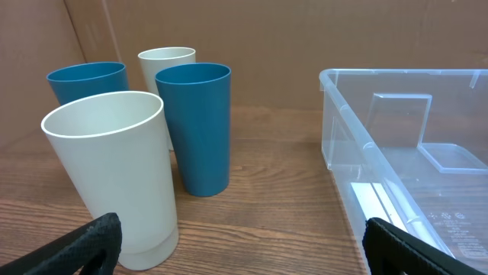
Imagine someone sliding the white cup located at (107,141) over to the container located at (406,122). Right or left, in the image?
right
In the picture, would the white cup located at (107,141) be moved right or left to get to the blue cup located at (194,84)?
right
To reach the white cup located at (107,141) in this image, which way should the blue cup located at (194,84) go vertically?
down
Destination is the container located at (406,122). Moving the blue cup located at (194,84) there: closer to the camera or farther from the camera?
farther
